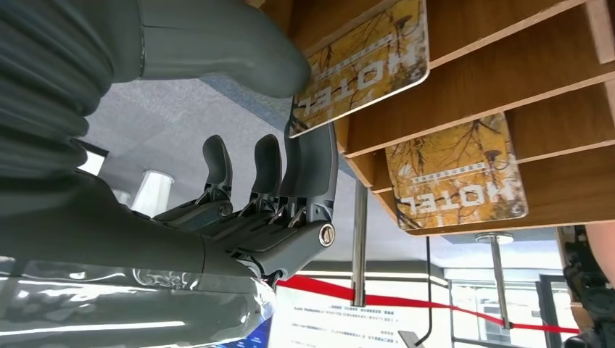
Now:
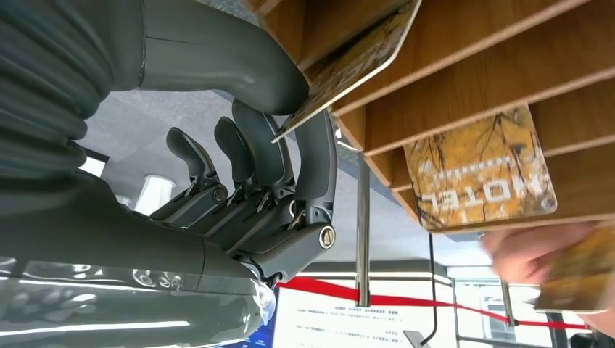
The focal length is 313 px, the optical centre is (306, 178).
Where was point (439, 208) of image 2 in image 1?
[416, 211]
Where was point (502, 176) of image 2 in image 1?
[477, 182]
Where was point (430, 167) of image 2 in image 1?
[410, 171]
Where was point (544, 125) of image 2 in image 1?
[518, 132]
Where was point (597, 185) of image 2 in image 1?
[569, 192]
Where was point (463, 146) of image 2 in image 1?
[442, 150]
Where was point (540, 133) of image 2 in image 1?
[514, 141]
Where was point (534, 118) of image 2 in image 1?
[510, 126]
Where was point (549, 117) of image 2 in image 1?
[523, 125]
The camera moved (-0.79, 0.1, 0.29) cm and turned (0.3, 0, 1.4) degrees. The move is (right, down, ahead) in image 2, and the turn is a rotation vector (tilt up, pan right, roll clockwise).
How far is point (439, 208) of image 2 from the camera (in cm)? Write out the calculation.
In image 1: (416, 211)
Lens distortion: small
Without the rotation = (416, 211) rotated by (-0.3, 0, -1.4) degrees = (417, 210)
Parallax in x = 417 - 439 = -22 px
Pixels from centre = 417 - 306 = 111 px
Depth = (focal length × move right - pixels from centre × move ahead) / parallax = (313 × (-0.79) - 111 × 0.29) / (-22) = (-247.27 - 32.19) / (-22) = -279.46 / (-22) = 12.7 cm
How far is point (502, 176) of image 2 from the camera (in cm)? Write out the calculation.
In image 1: (477, 182)
Lens distortion: small
Without the rotation = (477, 182) rotated by (-0.3, 0, -1.4) degrees = (477, 179)
Parallax in x = 477 - 502 = -25 px
Pixels from centre = 477 - 306 = 171 px
Depth = (focal length × move right - pixels from centre × move ahead) / parallax = (313 × (-0.79) - 171 × 0.29) / (-25) = (-247.27 - 49.59) / (-25) = -296.86 / (-25) = 11.9 cm
